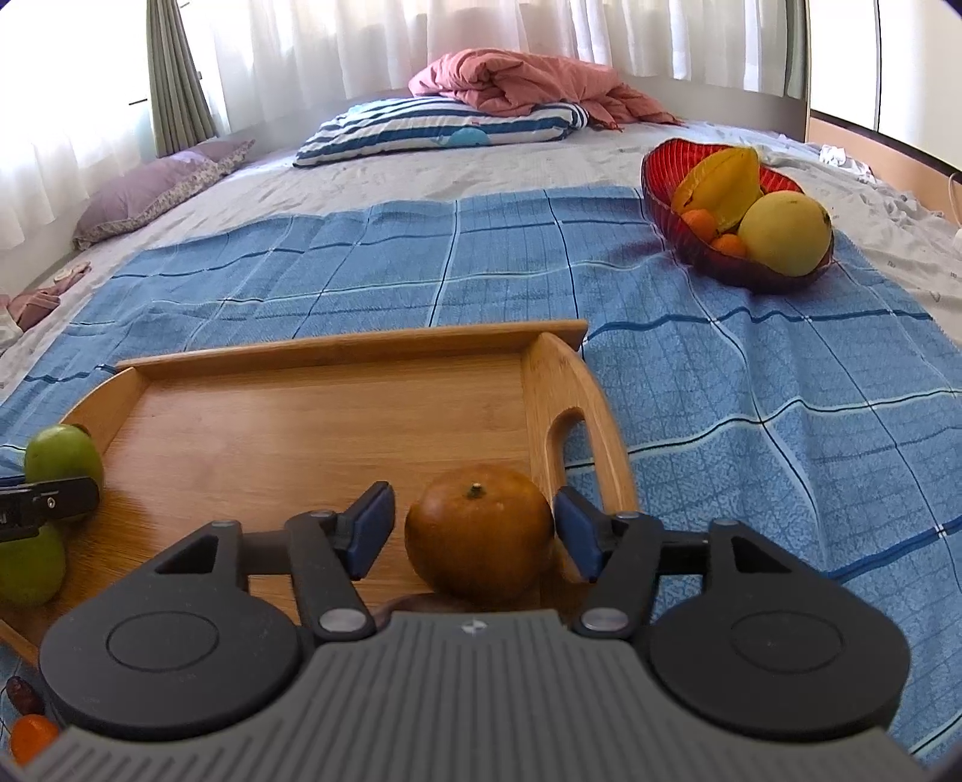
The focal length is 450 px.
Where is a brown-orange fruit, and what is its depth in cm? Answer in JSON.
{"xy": [479, 530], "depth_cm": 13.8}
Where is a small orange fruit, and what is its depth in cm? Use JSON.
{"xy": [726, 242], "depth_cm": 33.1}
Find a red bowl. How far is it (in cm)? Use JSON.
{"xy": [673, 159], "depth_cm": 40.1}
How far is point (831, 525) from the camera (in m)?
0.16
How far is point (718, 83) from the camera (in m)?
1.14
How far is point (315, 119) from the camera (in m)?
1.34
